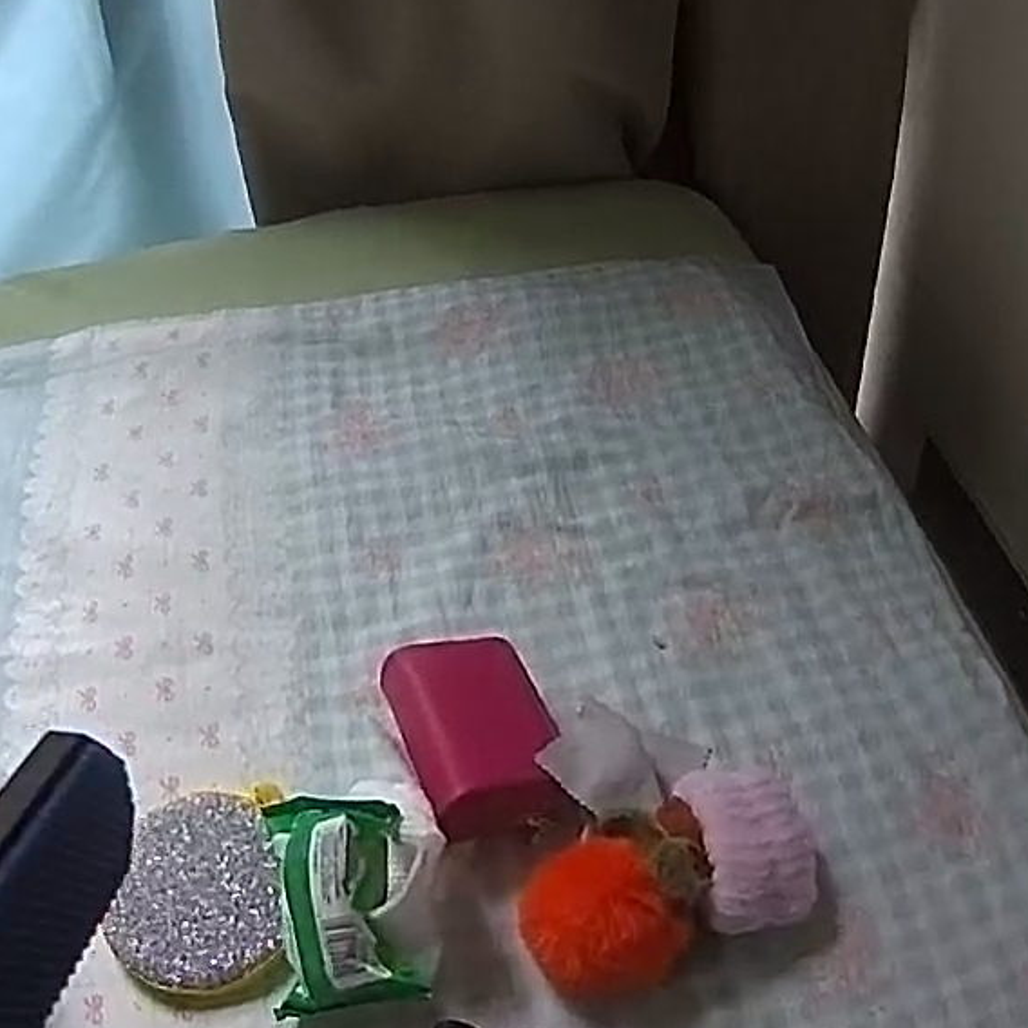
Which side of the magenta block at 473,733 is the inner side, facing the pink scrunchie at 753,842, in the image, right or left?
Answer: right
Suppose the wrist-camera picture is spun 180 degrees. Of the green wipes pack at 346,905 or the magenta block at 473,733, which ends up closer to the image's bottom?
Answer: the magenta block
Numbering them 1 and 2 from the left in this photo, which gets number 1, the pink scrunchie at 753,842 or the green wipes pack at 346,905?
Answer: the green wipes pack
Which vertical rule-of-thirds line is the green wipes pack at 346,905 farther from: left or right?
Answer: right
